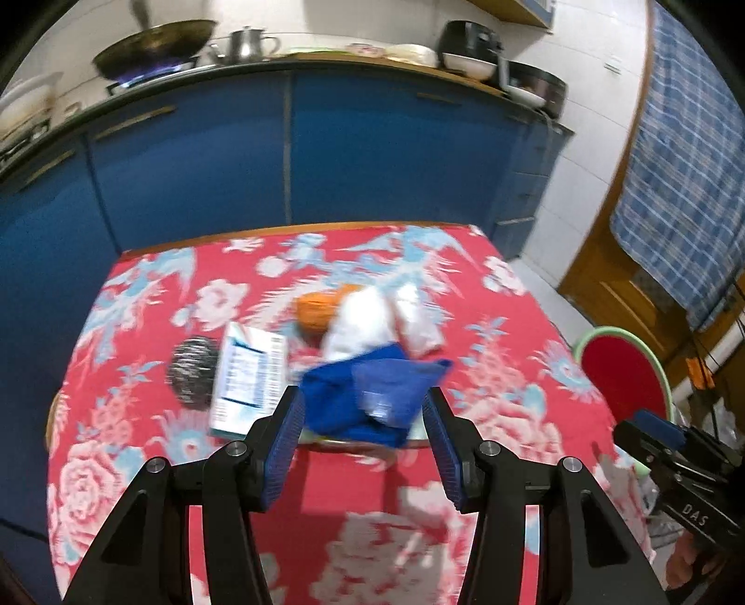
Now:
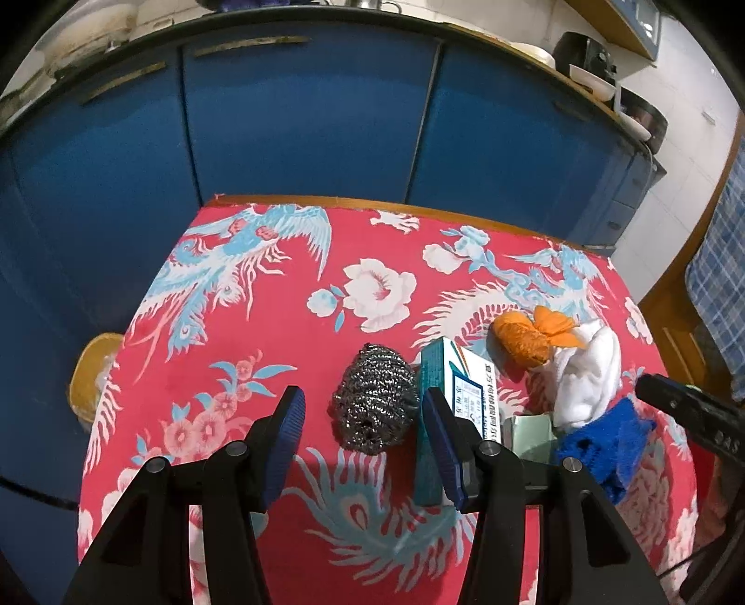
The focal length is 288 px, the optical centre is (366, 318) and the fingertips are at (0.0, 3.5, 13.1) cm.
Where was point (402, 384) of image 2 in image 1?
[203, 359]
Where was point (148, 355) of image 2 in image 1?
[83, 371]
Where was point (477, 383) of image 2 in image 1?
[258, 350]
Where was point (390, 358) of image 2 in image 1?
[197, 345]
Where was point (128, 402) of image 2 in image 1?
[74, 403]
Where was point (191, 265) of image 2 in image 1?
[107, 308]
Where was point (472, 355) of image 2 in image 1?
[261, 331]
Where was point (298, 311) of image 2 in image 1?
[166, 325]
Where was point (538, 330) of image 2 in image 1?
[331, 304]
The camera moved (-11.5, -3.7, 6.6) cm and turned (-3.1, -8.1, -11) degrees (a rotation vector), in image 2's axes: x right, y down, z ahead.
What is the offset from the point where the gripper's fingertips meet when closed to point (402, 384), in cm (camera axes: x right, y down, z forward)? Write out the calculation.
Same point in image 1: (203, 359)
Lens distortion: too large to triangulate
Depth by eye ≈ 13.6 cm
Right of the camera = (x - centre x) × depth / focal length = (402 - 366) × 13.6 / 288 = 1.7 cm
Down from the camera = (y - centre y) × depth / focal length = (384 - 318) × 13.6 / 288 = 3.1 cm
From the fingertips = (right, down, depth) - fingertips = (1.7, 3.1, 13.6) - (0.0, 3.5, 13.1) = (1.7, -0.4, 0.5) cm
Between the fingers? maybe
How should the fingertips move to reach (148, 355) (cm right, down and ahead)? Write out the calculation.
Same point in image 1: (83, 371)
Lens distortion: too large to triangulate
Depth by eye ≈ 16.1 cm
Right of the camera ≈ -15.6 cm
Down from the camera ≈ 2.7 cm
From the fingertips = (right, down, depth) - fingertips = (-15.6, 2.7, 16.1) - (0.0, 3.5, 13.1) = (-15.6, -0.8, 3.0) cm
Between the fingers? no
